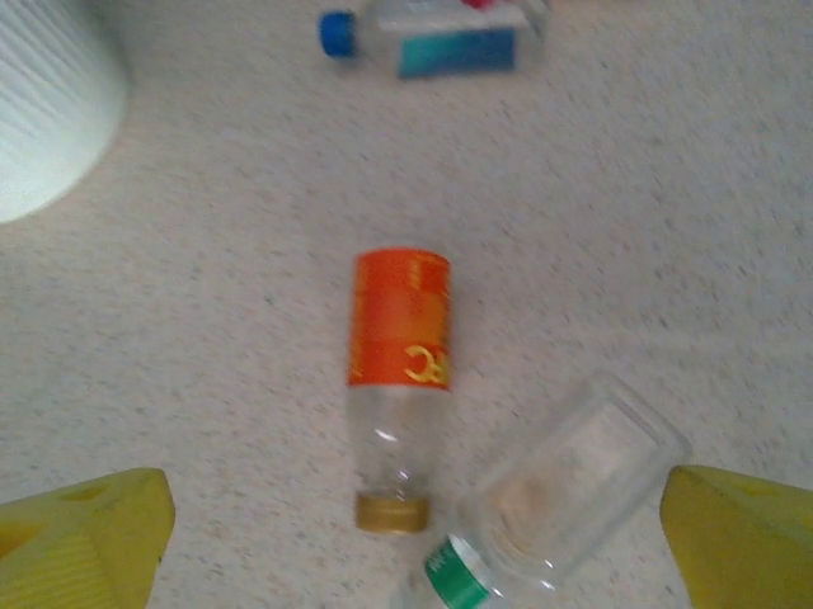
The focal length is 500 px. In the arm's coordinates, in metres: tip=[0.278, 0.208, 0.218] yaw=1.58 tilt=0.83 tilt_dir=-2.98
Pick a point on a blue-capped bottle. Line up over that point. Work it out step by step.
Blue-capped bottle: at (410, 38)
Going straight down, the gripper lands at: (473, 496)
Error right in the image ≈ -0.025 m
Error up in the image ≈ 0.302 m
Image right, in the arm's axes = (cos(yaw), sin(yaw)) = (cos(1.58), sin(1.58)) = (-0.009, 1.000)
Image up, in the arm's axes = (-sin(yaw), cos(yaw)) = (-1.000, -0.009)
Move = error right * image right + error up * image up = -0.025 * (-0.009, 1.000) + 0.302 * (-1.000, -0.009) = (-0.302, -0.028) m
Goal = tip + move = (0.278, 0.208) + (-0.302, -0.028) = (-0.024, 0.180) m
Distance to move = sqrt((-0.302)^2 + (-0.028)^2) = 0.303 m
Lined up before moving (within 0.02 m)? 0.303 >= 0.02, so no
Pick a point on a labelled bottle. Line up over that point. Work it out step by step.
Labelled bottle: at (399, 324)
Going straight down, the gripper lands at: (473, 496)
Error right in the image ≈ -0.031 m
Error up in the image ≈ 0.085 m
Image right, in the arm's axes = (cos(yaw), sin(yaw)) = (cos(1.58), sin(1.58)) = (-0.009, 1.000)
Image up, in the arm's axes = (-sin(yaw), cos(yaw)) = (-1.000, -0.009)
Move = error right * image right + error up * image up = -0.031 * (-0.009, 1.000) + 0.085 * (-1.000, -0.009) = (-0.085, -0.032) m
Goal = tip + move = (0.278, 0.208) + (-0.085, -0.032) = (0.193, 0.176) m
Distance to move = sqrt((-0.085)^2 + (-0.032)^2) = 0.091 m
Lined up before moving (within 0.02 m)? 0.091 >= 0.02, so no
